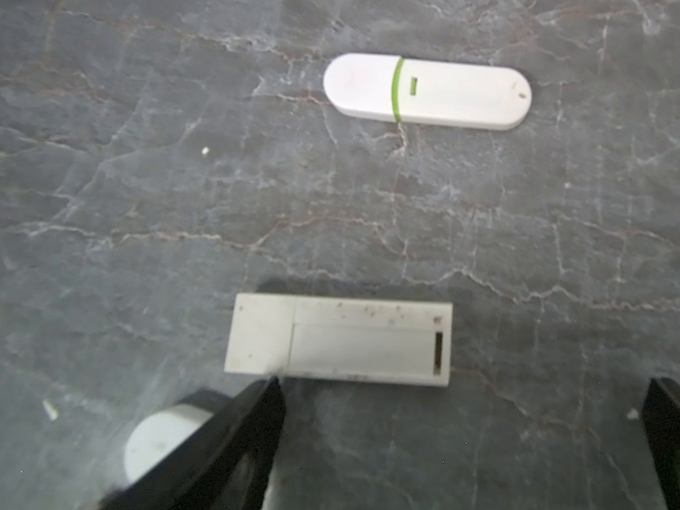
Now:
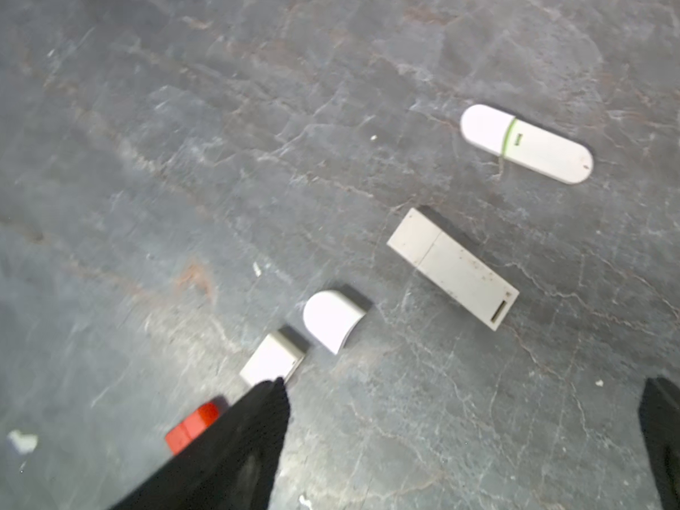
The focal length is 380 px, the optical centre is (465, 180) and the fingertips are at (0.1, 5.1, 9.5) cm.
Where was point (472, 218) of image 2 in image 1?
[378, 223]
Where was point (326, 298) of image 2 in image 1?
[163, 423]
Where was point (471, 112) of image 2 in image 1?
[333, 68]
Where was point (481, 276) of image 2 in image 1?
[388, 321]
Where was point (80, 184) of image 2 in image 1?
out of view
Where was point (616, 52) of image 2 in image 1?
out of view
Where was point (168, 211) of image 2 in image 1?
out of view
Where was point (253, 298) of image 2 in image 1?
[50, 459]
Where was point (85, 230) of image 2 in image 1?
out of view
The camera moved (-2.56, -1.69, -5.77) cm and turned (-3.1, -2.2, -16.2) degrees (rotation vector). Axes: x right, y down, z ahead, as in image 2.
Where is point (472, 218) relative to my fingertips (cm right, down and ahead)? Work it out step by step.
Same point in image 1: (378, 223)
Lens distortion: small
Corrected for the turn = (378, 223) rotated by (3.1, 2.2, 16.2) degrees = (388, 179)
Disparity in x = 388 − 472 = -84 px
Pixels from centre = 388 − 465 = -77 px
Depth = (focal length × move right − pixels from centre × move ahead) / disparity = (380 × (-2.56) − (-77) × (-5.77)) / (-84) = (-972.8 − 444.29) / (-84) = -1417.09 / (-84) = 16.9 cm
Right of the camera = (x − centre x) × depth / focal length = (472 − 465) × 16.9 / 380 = 0.3 cm
Down from the camera = (y − centre y) × depth / focal length = (218 − 180) × 16.9 / 380 = 1.7 cm
Offset = (right, down, depth) − fingertips = (0.3, 1.7, 16.9) − (0.1, 5.1, 9.5) = (0.2, -3.4, 7.4) cm
Between the fingers? no
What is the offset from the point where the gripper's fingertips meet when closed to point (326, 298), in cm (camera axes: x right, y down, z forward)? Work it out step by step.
Same point in image 1: (163, 423)
Lens distortion: small
Corrected for the turn = (163, 423) rotated by (3.1, 2.2, 16.2) degrees = (144, 303)
Disparity in x = 144 − 326 = -182 px
Pixels from centre = 144 − 465 = -321 px
Depth = (focal length × move right − pixels from centre × move ahead) / disparity = (380 × (-2.56) − (-321) × (-5.77)) / (-182) = (-972.8 − 1852.17) / (-182) = -2824.97 / (-182) = 15.5 cm
Right of the camera ≈ -5.6 cm
Down from the camera ≈ 4.5 cm
Offset = (right, down, depth) − fingertips = (-5.6, 4.5, 15.5) − (0.1, 5.1, 9.5) = (-5.7, -0.6, 6.0) cm
Between the fingers? no
